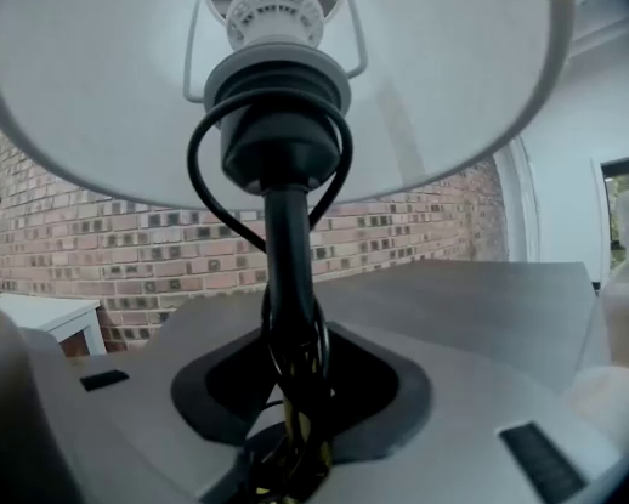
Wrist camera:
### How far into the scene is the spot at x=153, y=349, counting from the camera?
25.6 cm

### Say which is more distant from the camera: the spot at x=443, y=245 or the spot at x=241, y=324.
The spot at x=443, y=245

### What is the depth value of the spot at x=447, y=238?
113.9 cm

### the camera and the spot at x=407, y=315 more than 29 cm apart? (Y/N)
Y

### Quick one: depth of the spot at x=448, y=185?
116.0 cm

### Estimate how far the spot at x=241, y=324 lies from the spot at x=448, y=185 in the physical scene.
155.2 cm

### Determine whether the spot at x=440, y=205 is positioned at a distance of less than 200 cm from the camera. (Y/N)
Y

